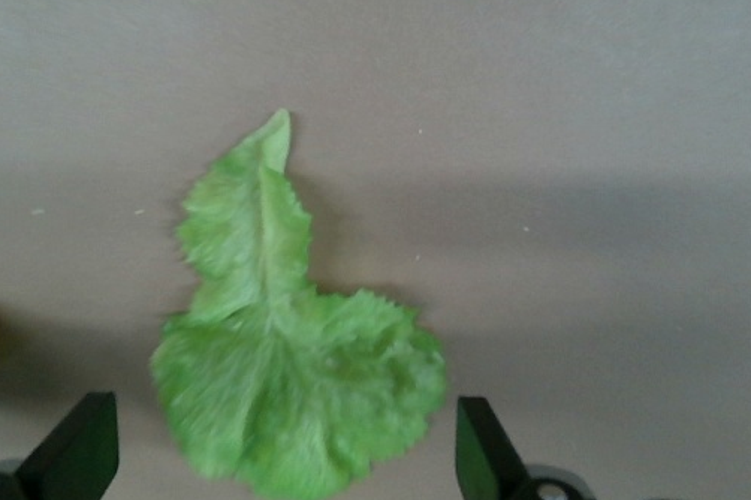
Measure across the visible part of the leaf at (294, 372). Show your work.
True size ≈ 14.5 cm
Endpoints: (184, 205), (362, 475)
Size in the image = √((362 − 184)² + (475 − 205)²) = 323 px
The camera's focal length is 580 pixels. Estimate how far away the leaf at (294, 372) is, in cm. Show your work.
Distance from the camera = focal length × true size ÷ size in the image = 580 × 14.5 ÷ 323 = 26.0 cm
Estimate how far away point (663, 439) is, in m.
0.265
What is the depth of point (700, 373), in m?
0.260
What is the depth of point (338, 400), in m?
0.250
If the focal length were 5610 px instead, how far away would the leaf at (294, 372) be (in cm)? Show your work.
Distance from the camera = focal length × true size ÷ size in the image = 5610 × 14.5 ÷ 323 = 251.8 cm
